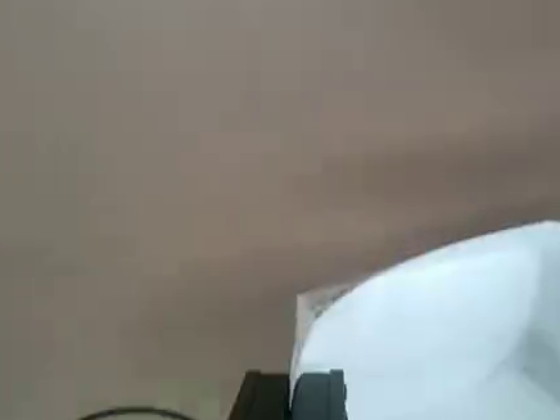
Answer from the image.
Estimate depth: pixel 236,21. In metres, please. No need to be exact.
Approximately 0.30 m.

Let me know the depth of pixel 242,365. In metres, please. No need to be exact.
Depth: 0.38 m.

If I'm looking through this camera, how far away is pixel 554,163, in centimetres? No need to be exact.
Looks like 28 cm.

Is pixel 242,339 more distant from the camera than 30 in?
No.

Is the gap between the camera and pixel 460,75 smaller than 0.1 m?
No.

